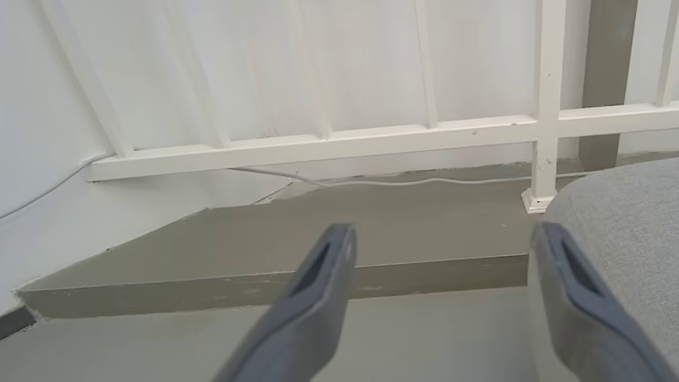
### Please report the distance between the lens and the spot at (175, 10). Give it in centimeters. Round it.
Looks like 76 cm.

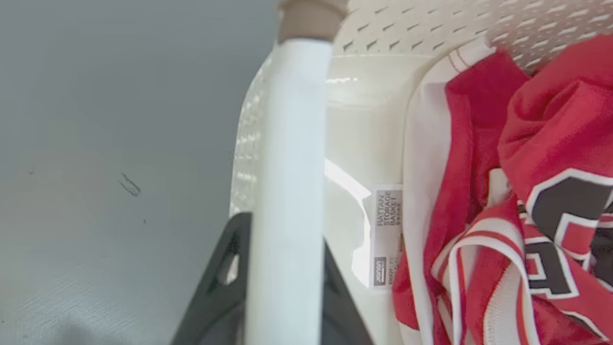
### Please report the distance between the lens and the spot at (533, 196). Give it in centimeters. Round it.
Looks like 18 cm.

